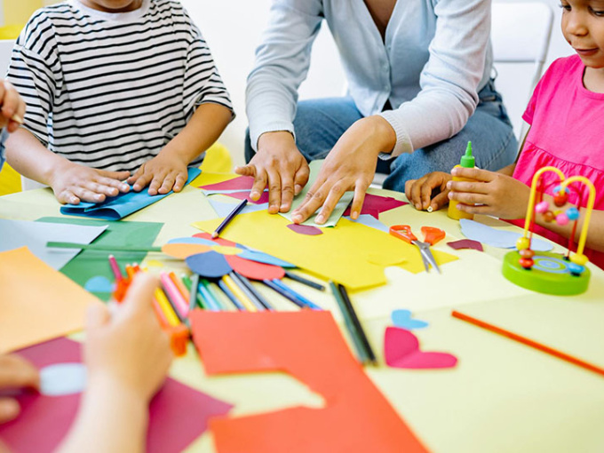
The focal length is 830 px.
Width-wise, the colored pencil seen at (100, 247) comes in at 0.007 m.
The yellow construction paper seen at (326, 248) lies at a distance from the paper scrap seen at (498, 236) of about 0.245 m.
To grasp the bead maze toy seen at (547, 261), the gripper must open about 0.077 m.
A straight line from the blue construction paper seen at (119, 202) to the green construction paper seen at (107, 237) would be 0.132 m long.
